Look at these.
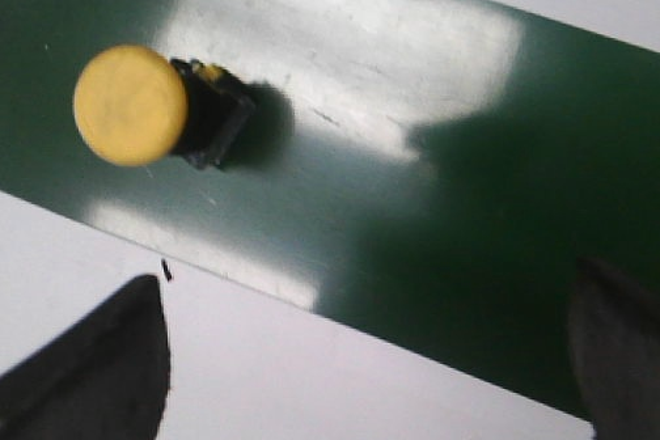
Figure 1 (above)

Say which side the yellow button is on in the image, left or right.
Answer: left
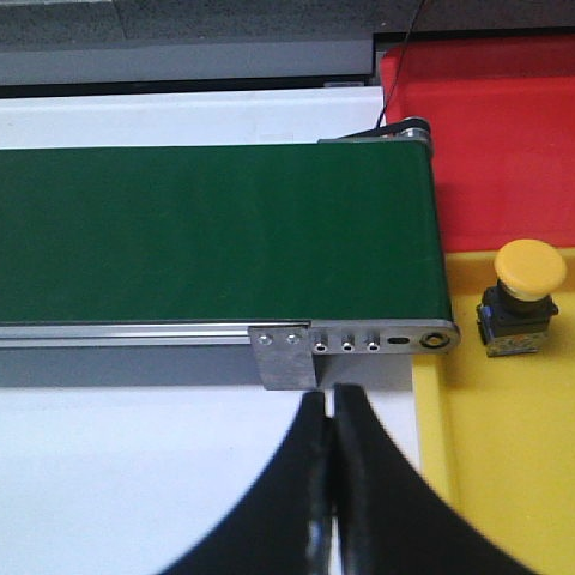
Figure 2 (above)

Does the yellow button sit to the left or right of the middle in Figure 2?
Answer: right
